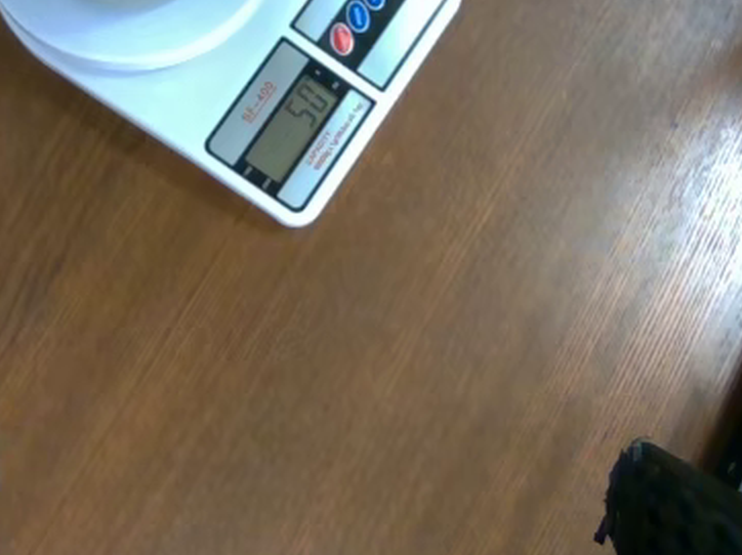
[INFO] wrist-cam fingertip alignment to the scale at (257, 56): 26 mm to the left; 11 mm up
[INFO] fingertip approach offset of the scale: 253 mm
